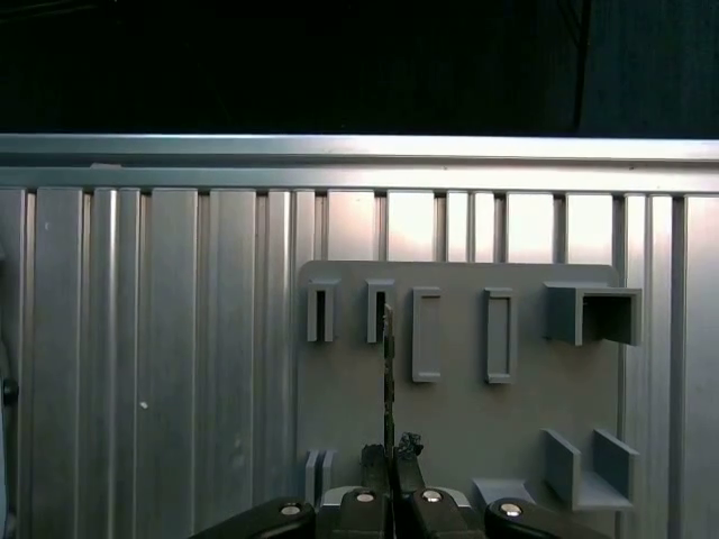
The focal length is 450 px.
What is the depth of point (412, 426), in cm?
28.7
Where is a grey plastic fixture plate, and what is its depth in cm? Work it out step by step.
Position in the image: (483, 410)
Opposite edges: (297, 376), (617, 383)
Apparent span = sqrt((617 - 297)**2 + (383 - 376)**2) = 320 px
Actual span ~ 20.8 cm
Depth = focal length * actual span / apparent span = 450 * 20.8 / 320 = 29.2 cm
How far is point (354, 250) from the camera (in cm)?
29.4
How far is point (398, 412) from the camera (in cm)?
28.8
